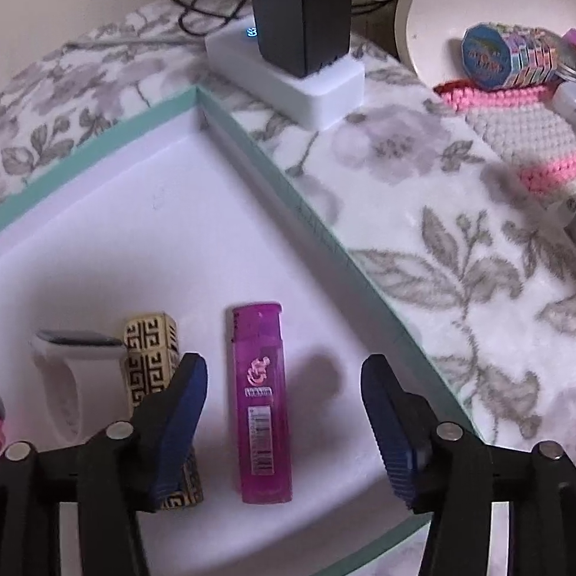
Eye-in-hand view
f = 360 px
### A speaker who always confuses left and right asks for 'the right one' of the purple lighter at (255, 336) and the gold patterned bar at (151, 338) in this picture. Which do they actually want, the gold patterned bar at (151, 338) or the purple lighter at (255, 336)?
the gold patterned bar

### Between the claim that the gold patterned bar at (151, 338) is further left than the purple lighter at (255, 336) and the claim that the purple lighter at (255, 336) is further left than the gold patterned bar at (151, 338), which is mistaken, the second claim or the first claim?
the second claim

